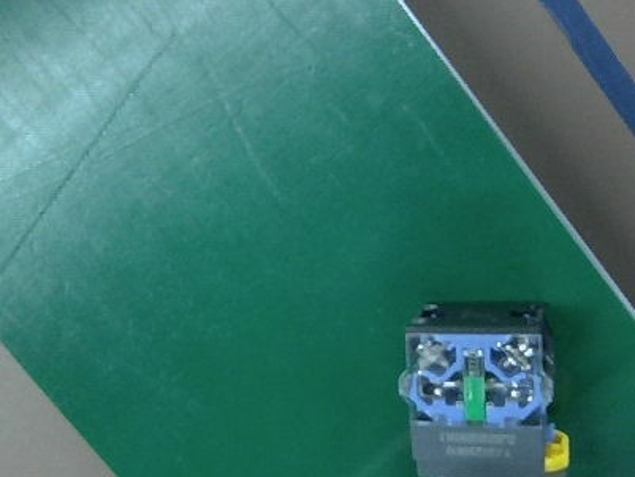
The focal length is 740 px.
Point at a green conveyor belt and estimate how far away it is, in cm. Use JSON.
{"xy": [174, 138], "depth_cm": 19.8}
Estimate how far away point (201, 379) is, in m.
0.212
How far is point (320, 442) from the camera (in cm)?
21.2
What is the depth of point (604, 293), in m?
0.195
